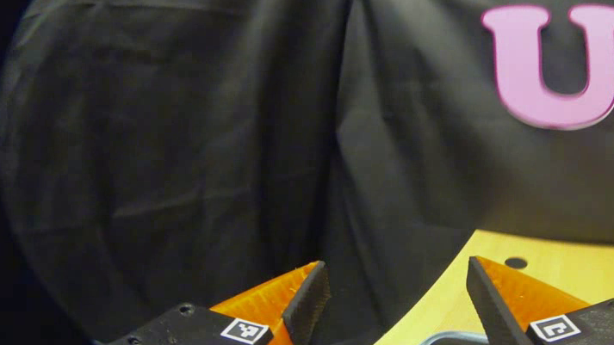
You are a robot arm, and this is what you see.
Prompt: Tell me the distance from the viewpoint to the spot at (612, 279). Answer in cm. Round it. Say it as you would aloud.
Response: twenty-three centimetres

Prompt: What's the distance between the spot at (409, 158) and the spot at (352, 58) (cm)? Round it. Say it as you would aloud.
Response: thirty-four centimetres

Prompt: how far away is the spot at (352, 58) from the camera in this shot
Answer in cm. Round it. Say it as you would aloud.
Response: sixty-six centimetres

Prompt: What's the z-distance of the spot at (488, 275) from the camera (cm)? Round it. Say it as you would aloud.
Response: ten centimetres

Prompt: Checking: how far is the spot at (555, 173) from my camera right now (cm)? Round it. Say it as you would aloud.
Response: forty centimetres

Prompt: Give the depth of the spot at (205, 46) relative to the camera. Answer in cm. Round it. Say it as you would aloud.
Response: forty-six centimetres

